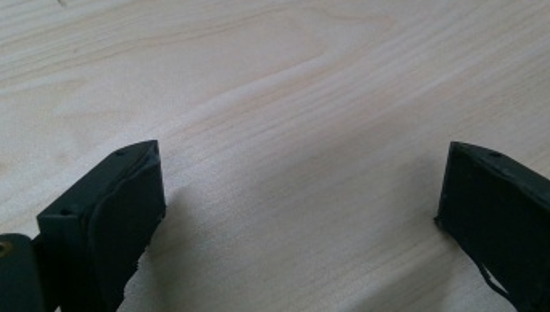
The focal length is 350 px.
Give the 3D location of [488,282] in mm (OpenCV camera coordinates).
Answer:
(63, 37, 103)

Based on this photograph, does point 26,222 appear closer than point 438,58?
Yes

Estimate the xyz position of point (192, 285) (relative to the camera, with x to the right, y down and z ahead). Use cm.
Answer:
(-2.4, 3.8, 10.2)

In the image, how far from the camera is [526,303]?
0.07 metres

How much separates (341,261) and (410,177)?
0.04 metres

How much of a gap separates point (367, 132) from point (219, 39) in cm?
6.9

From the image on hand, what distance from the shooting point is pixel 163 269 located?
10.4 centimetres

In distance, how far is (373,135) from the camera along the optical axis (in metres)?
0.12

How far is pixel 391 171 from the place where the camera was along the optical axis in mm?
118

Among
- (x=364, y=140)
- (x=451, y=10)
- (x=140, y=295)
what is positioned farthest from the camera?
(x=451, y=10)

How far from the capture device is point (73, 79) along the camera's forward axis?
0.428 feet

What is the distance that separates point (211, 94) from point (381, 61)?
0.222 ft

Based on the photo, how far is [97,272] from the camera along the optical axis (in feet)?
0.20

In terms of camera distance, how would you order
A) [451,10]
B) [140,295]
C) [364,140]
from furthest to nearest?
[451,10] > [364,140] > [140,295]

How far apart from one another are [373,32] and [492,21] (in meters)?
0.05

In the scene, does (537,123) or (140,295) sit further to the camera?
(537,123)

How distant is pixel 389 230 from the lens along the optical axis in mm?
110

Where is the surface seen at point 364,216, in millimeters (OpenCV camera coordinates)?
(28, 19, 111)

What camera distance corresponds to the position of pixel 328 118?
0.412 ft

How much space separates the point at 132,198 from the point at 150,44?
8.6 cm

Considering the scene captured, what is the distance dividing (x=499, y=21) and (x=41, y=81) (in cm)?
18.7

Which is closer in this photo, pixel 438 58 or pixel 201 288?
pixel 201 288

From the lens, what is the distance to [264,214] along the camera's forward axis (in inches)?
4.38
